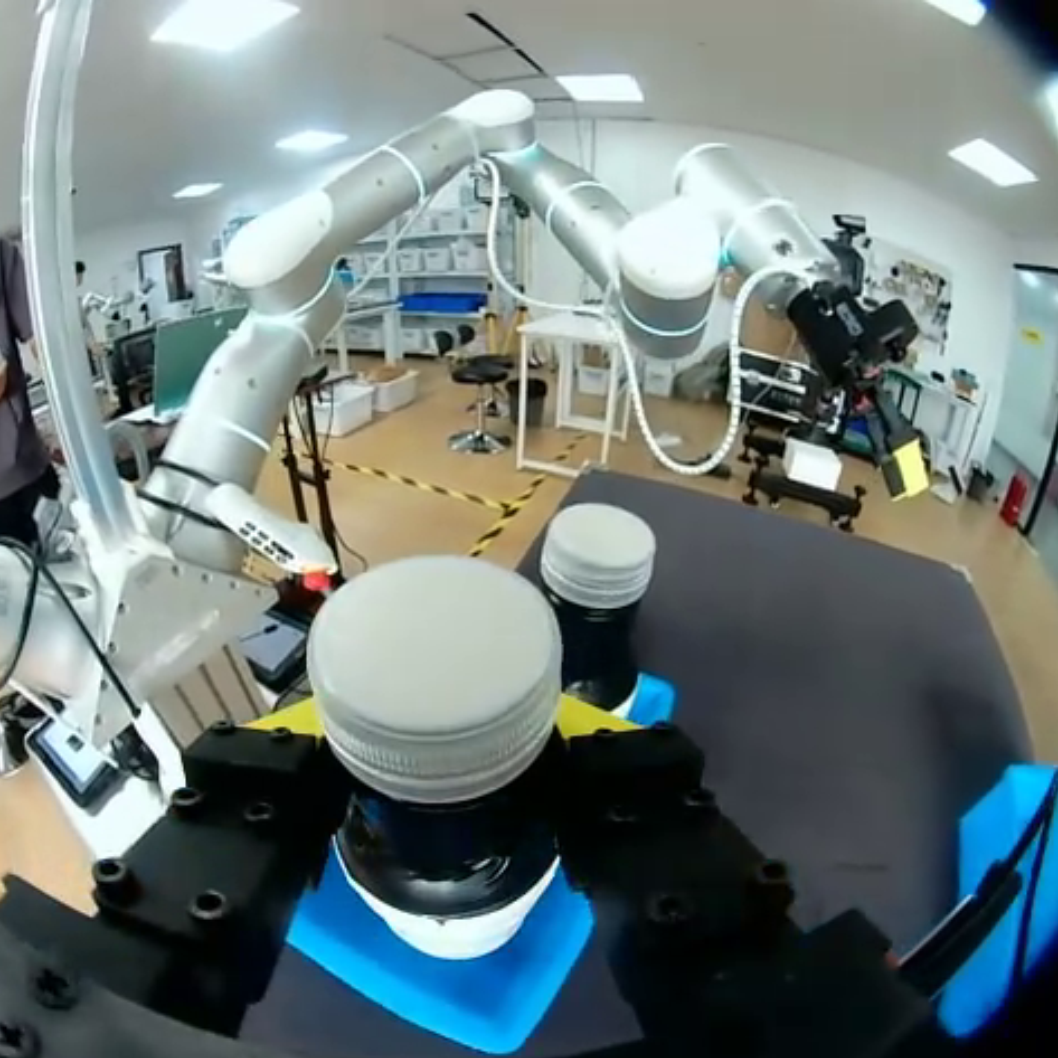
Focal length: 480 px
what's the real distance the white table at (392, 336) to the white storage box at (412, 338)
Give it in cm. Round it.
About 96 cm.
